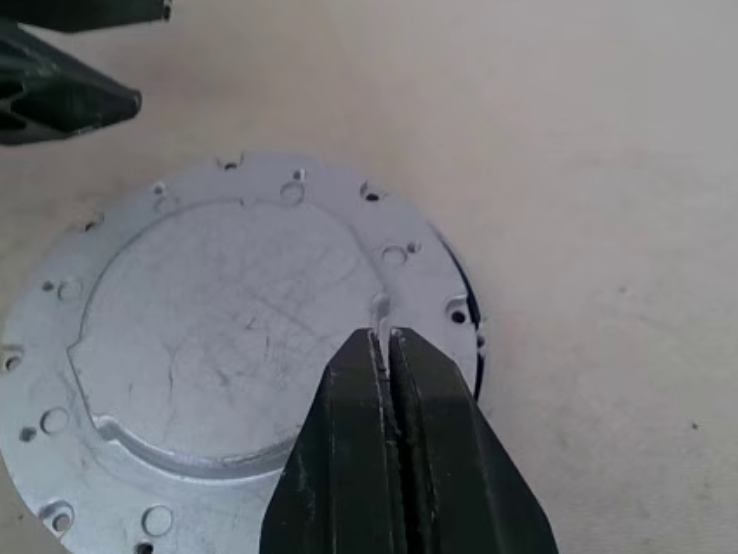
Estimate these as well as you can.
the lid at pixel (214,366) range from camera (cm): 12
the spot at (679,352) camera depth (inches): 6
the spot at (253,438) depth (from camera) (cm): 12
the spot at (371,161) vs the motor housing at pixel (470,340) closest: motor housing at pixel (470,340)
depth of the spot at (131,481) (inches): 5
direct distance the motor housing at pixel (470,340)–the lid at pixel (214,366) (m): 0.05
